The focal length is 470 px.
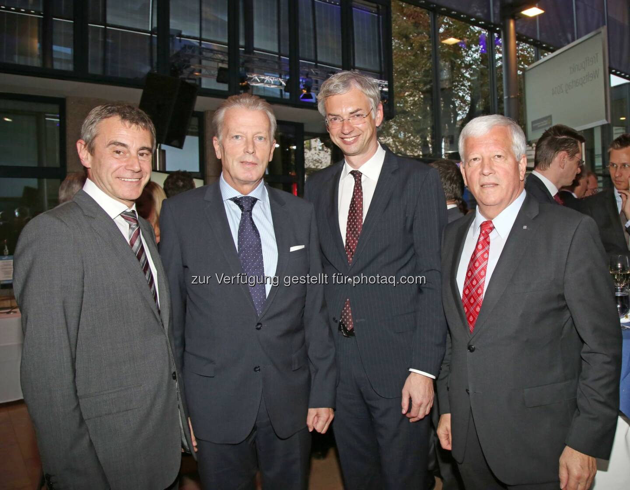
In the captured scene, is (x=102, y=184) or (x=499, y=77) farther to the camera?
(x=499, y=77)

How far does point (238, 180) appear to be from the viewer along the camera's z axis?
73.4 inches

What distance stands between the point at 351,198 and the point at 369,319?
54 cm

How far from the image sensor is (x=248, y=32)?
8.21 meters

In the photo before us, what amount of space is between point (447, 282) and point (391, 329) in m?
0.30

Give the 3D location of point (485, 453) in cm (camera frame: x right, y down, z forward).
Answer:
(58, 71, 160)

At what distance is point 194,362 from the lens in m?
1.75

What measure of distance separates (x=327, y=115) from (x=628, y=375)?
6.10 feet

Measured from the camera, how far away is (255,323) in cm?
174

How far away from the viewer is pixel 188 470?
3.20 metres

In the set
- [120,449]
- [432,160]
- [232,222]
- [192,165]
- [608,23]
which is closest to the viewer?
[120,449]

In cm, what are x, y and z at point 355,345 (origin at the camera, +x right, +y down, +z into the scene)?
(17, 42, 196)

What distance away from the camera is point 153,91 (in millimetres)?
4570

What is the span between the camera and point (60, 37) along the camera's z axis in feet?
22.0

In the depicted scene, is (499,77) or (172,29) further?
(499,77)

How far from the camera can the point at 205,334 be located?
68.6 inches

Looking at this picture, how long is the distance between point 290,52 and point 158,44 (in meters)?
2.40

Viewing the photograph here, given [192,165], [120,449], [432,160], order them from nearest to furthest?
1. [120,449]
2. [192,165]
3. [432,160]

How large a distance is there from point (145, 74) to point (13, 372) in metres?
4.84

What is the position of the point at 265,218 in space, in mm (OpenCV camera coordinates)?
(-203, -110, 1928)

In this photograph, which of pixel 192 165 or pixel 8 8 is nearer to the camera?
pixel 8 8

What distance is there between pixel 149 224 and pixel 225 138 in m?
0.46

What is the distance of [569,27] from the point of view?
11.8 metres
